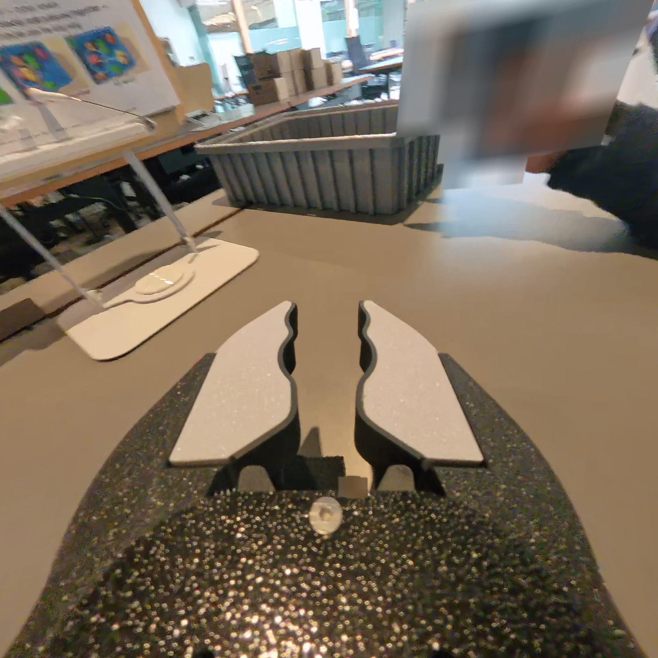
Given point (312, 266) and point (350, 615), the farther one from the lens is point (312, 266).
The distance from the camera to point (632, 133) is 23.1 cm.
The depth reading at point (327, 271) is 32.9 cm.
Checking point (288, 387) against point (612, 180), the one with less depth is point (288, 387).
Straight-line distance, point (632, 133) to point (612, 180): 3.5 cm.
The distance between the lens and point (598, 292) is 23.4 cm.
